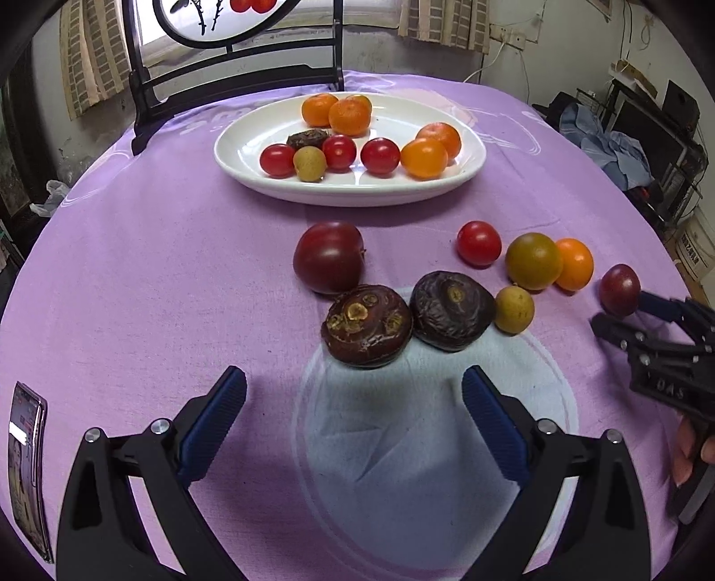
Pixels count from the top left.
1. Say the depth of the spot at pixel <237, 226>. In cm, please. Leave out the unit.
18.6
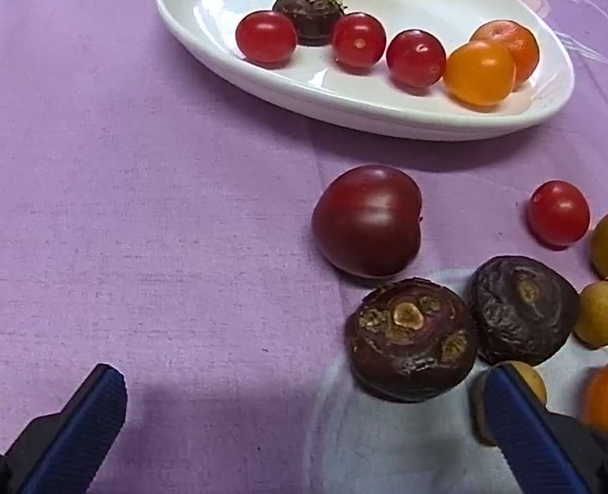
2. Say the depth of the spot at pixel <449, 60>. In cm, please. Leave out the unit.
21.6
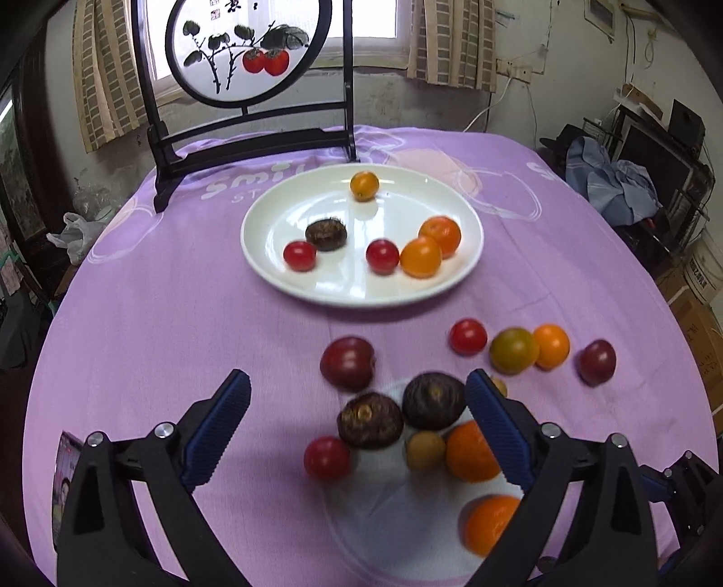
3. Say the depth of the spot at pixel <321, 124>. In cm, please. Leave out the unit.
93.0
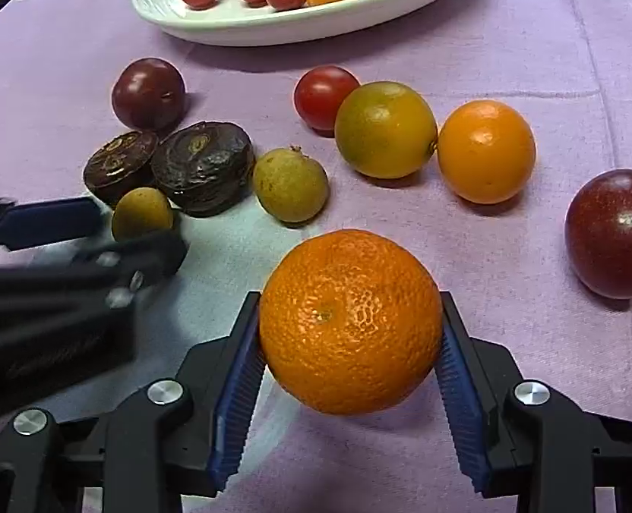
4. Say the depth of the spot at pixel <267, 413>. In cm, please. Leave out the unit.
14.6
